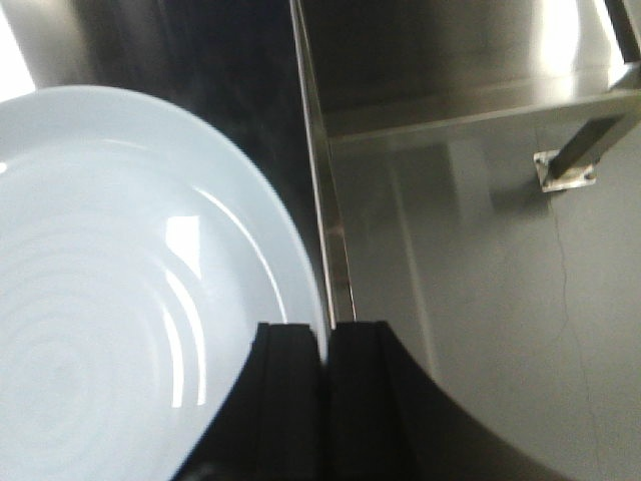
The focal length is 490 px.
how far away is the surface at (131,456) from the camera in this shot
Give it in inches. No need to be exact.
6 inches

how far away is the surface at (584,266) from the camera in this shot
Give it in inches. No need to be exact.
37 inches

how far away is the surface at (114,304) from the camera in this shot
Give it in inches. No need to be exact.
7 inches

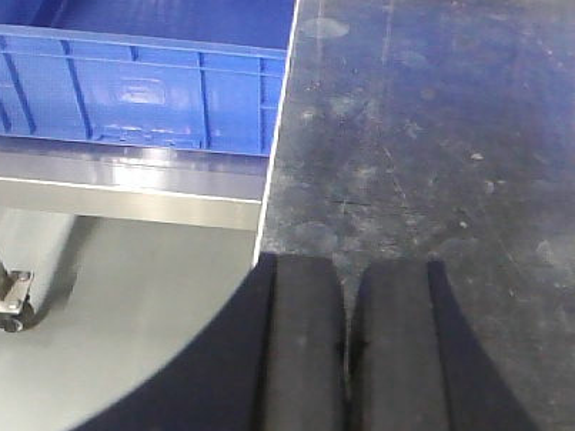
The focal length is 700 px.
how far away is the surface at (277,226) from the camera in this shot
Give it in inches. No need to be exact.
12 inches

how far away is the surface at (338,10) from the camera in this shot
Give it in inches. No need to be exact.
15 inches

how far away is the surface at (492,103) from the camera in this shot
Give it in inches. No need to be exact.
13 inches

